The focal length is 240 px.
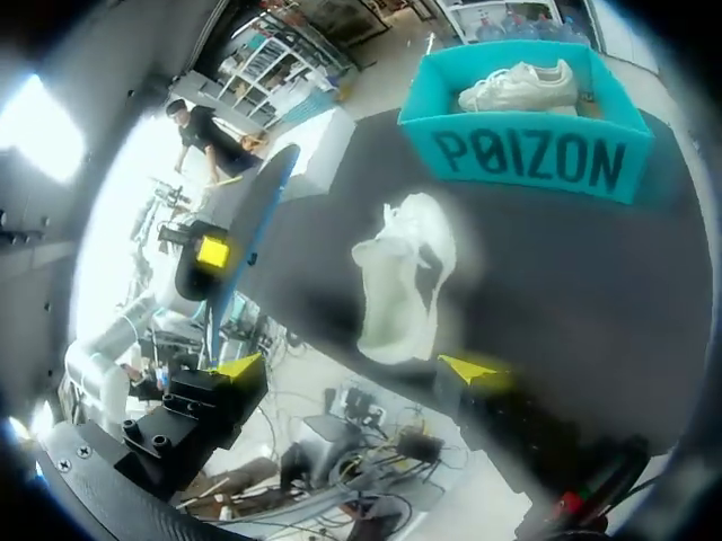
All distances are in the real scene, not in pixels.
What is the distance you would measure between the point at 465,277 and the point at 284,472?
1.125 m

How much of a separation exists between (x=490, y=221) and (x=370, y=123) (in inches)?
20.37

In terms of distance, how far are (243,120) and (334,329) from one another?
17.761 feet

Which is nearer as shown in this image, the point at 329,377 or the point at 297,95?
the point at 329,377

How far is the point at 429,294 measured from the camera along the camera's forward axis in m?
0.320

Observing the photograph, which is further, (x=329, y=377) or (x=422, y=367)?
(x=329, y=377)

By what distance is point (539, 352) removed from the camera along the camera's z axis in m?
0.240

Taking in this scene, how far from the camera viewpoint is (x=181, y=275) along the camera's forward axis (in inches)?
10.45

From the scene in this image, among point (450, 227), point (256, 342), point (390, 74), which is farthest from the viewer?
point (390, 74)

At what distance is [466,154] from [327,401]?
1.460 meters

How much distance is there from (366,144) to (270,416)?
1992mm

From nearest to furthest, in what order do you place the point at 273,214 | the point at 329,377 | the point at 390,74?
1. the point at 273,214
2. the point at 329,377
3. the point at 390,74

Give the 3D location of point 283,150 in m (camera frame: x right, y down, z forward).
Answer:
(-0.072, -0.129, 0.218)

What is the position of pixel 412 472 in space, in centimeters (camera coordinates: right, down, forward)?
(26.3, 88.8, 75.9)

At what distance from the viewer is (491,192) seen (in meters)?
0.350

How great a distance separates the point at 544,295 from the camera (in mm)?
257

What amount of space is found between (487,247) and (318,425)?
1.085 metres

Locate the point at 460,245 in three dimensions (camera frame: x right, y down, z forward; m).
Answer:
(0.178, -0.047, 0.365)

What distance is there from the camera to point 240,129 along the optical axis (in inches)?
157.02

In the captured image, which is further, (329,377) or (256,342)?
(256,342)

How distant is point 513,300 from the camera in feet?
0.941

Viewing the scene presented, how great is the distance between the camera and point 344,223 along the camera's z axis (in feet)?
1.836

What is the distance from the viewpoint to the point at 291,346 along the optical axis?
1.692 metres
